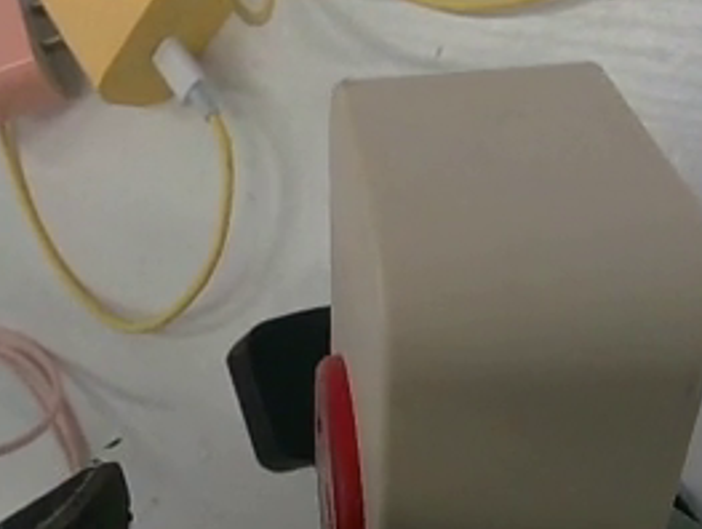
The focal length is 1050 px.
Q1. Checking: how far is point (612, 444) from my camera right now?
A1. 9.2 cm

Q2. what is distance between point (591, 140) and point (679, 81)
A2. 12.6 cm

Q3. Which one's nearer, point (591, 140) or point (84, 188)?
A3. Point (591, 140)

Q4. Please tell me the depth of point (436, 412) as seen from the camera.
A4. 8.8 cm

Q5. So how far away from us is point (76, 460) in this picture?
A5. 33.6 cm

